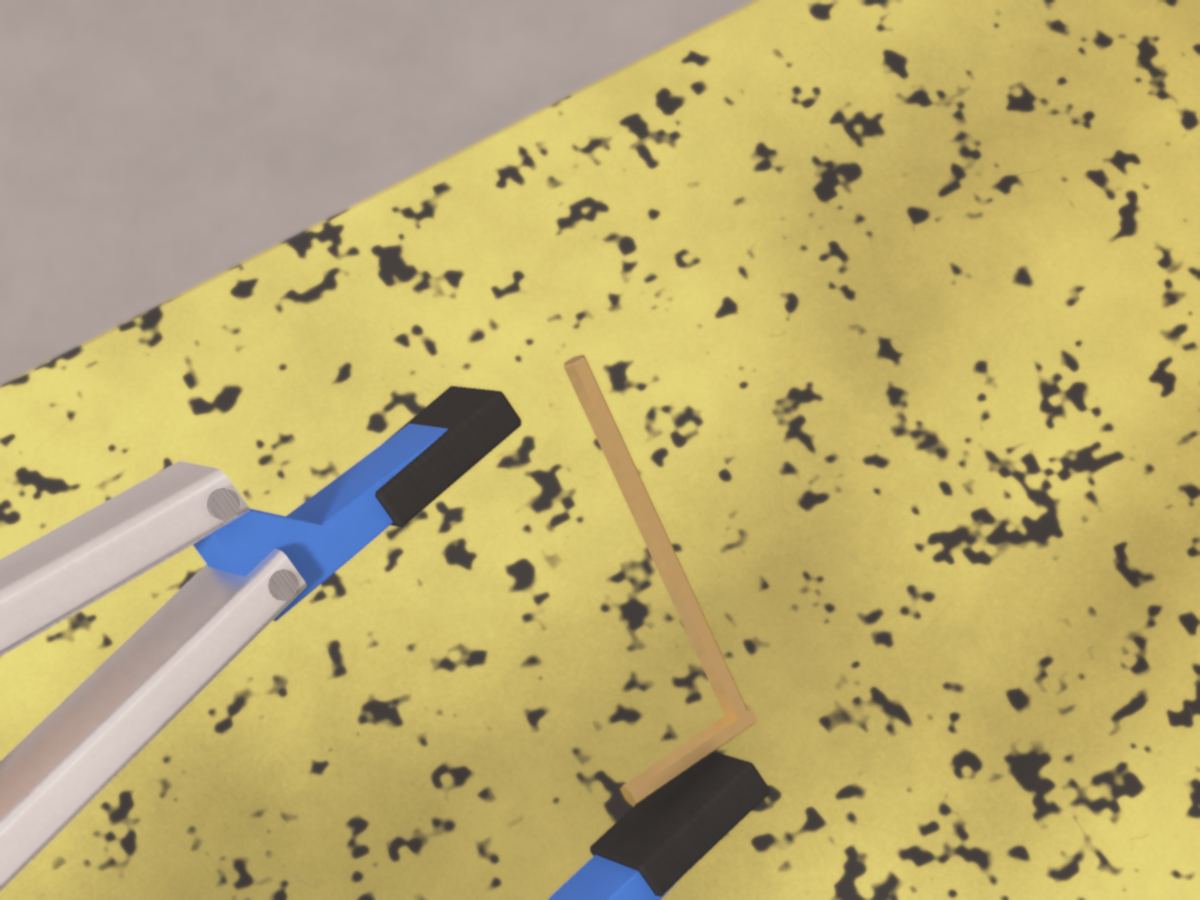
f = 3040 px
Operator: is the camera less than 1 metre away from the surface at (63, 742)
Answer yes or no.
Robot: Yes
Operator: Tell me the distance from the viewpoint to the hex key seen at (676, 590). I need it in metres.
Robot: About 0.481 metres
Operator: Need depth of the surface at (448, 450) from the camera. I need it in metres.
Robot: About 0.452 metres
Operator: How far does the camera sit from the surface at (326, 747) (metres)?
Robot: About 0.729 metres
Operator: What's nearer the camera in this picture, the surface at (737, 144) or the surface at (344, 499)?
Robot: The surface at (344, 499)
Operator: How far away does the surface at (233, 627) sit from the point where this was shot (metres)?
Robot: About 0.436 metres
